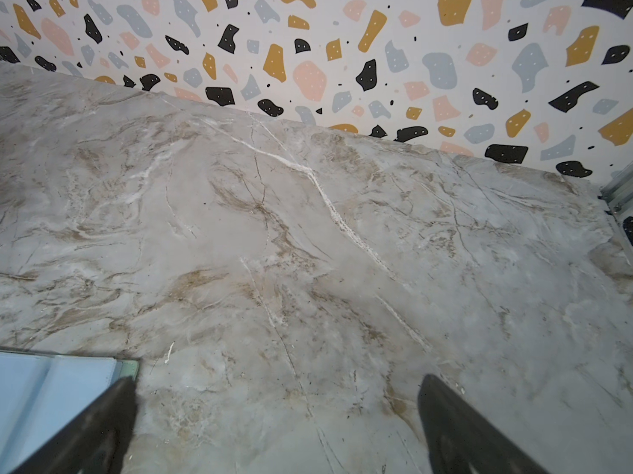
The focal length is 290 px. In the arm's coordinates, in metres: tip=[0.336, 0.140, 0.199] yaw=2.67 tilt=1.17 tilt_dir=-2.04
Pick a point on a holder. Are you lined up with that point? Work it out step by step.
Holder: pixel (7, 413)
Going straight down, the gripper lands at: (272, 447)
Error right in the picture ~ -0.220 m
Error up in the picture ~ 0.022 m
Picture right, in the arm's axes = (cos(yaw), sin(yaw)) = (cos(2.67), sin(2.67)) = (-0.891, 0.454)
Picture up, in the arm's axes = (-sin(yaw), cos(yaw)) = (-0.454, -0.891)
Move = error right * picture right + error up * picture up = -0.220 * (-0.891, 0.454) + 0.022 * (-0.454, -0.891) = (0.186, -0.119) m
Target = tip + move = (0.336, 0.140) + (0.186, -0.119) = (0.522, 0.021) m
Distance to move = sqrt(0.186**2 + (-0.119)**2) = 0.221 m
Lined up (within 0.02 m)? 0.221 >= 0.02, so no
